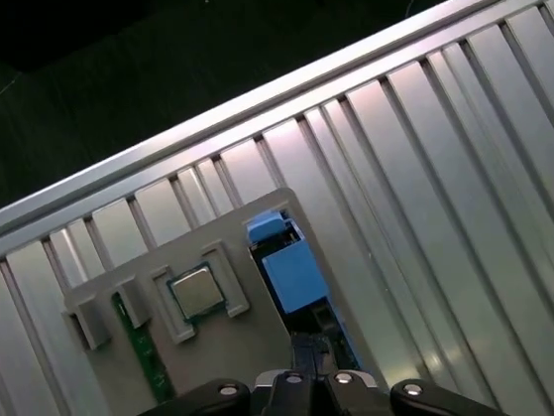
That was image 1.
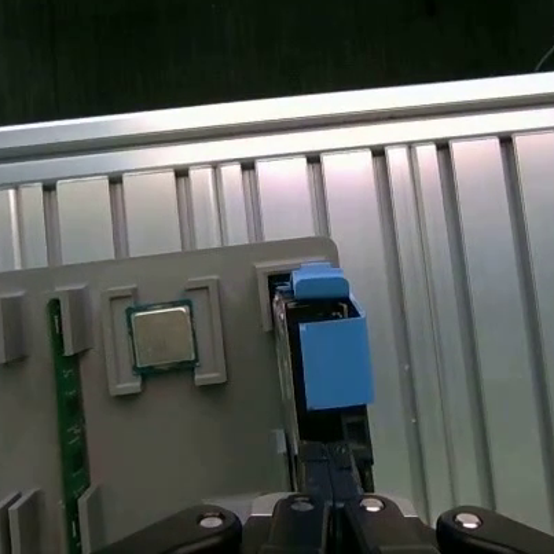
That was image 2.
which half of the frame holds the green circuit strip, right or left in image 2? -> left
